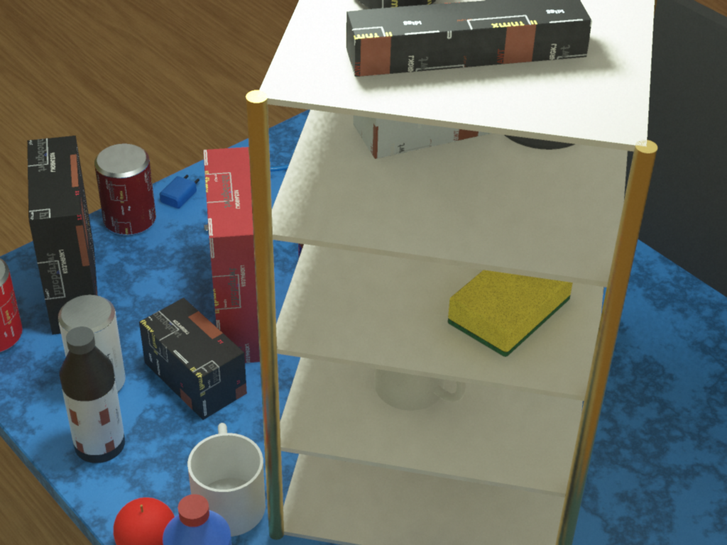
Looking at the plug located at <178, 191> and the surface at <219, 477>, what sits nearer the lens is the surface at <219, 477>.
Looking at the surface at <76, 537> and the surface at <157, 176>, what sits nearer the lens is the surface at <76, 537>.
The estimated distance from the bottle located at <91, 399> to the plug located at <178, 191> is 49 centimeters.
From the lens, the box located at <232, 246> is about 149 centimeters away.
